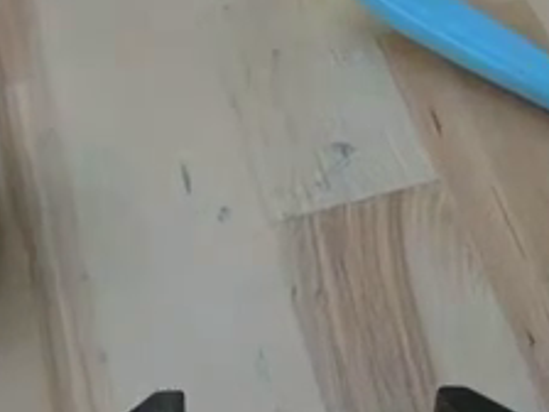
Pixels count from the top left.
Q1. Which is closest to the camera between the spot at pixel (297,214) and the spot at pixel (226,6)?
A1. the spot at pixel (297,214)

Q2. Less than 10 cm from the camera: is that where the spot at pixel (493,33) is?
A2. no

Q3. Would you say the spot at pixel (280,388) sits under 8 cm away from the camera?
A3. no

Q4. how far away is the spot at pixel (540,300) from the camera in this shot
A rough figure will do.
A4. approx. 18 cm

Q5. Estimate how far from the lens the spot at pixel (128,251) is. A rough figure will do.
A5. approx. 19 cm

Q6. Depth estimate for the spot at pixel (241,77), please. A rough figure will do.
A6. approx. 22 cm

